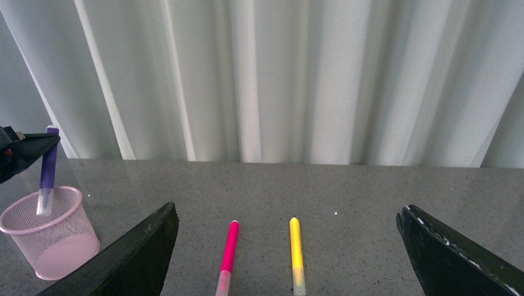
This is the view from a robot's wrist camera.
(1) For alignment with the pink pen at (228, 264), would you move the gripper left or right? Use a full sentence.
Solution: Compared with the jaws, the pink pen at (228, 264) is off to the left.
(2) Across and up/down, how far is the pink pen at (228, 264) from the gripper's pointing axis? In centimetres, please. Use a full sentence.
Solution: The alignment correction needed for the pink pen at (228, 264) in the tool frame is 5.9 centimetres left and 26.2 centimetres down.
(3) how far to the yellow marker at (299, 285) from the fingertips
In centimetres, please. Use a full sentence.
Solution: From the end effector fingertips to the yellow marker at (299, 285) it is 30.1 centimetres.
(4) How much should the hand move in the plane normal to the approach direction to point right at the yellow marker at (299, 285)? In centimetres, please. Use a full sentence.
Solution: Aligning the claw with the yellow marker at (299, 285) in the gripper's frame takes 4.0 centimetres right and 26.0 centimetres down.
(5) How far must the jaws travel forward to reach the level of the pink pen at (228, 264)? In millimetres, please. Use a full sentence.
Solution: Measured along the approach axis, the fingertips are short of the pink pen at (228, 264) by 179 millimetres.
